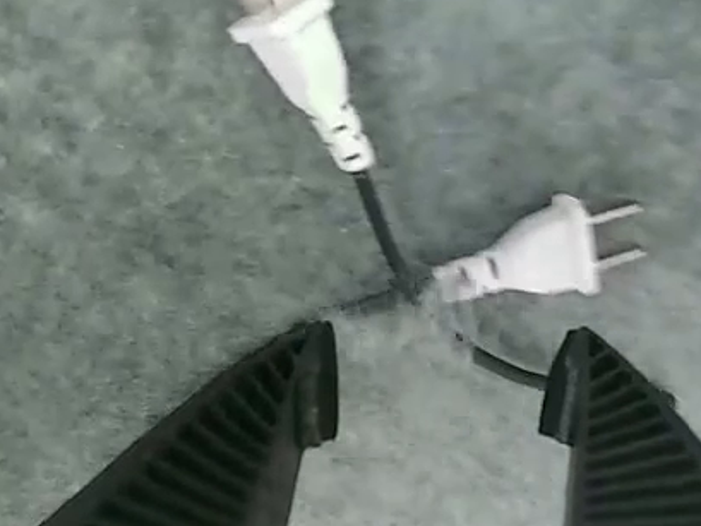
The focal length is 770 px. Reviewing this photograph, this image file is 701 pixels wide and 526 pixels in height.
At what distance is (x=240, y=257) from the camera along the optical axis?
19.3 cm

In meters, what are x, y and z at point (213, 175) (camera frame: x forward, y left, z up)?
(0.184, 0.032, 0.021)

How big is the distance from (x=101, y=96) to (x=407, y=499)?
0.140 meters

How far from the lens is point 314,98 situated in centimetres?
16.0

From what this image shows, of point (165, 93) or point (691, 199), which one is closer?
point (165, 93)

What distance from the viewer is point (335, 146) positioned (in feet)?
0.564

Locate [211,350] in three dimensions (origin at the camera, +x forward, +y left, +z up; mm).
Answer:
(203, 35, -22)

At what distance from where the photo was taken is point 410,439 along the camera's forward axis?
8.75 inches

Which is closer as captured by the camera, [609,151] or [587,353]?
[587,353]

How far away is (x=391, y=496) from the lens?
22.9 centimetres

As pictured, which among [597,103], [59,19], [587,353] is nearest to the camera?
[587,353]

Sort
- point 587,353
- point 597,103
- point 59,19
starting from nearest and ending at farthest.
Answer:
point 587,353, point 59,19, point 597,103

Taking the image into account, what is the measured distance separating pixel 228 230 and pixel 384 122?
0.046 m

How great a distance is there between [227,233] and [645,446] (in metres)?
0.118

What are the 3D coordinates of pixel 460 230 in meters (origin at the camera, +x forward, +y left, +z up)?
(0.198, -0.028, 0.008)

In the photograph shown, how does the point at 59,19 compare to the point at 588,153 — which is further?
the point at 588,153

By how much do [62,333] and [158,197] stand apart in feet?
0.138

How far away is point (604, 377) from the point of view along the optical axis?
11.5 centimetres

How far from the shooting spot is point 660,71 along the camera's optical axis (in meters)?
0.188

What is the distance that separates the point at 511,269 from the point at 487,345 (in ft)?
0.090

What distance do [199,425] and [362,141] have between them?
3.47 inches

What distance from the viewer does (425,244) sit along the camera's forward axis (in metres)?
0.198

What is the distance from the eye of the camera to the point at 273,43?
0.153m
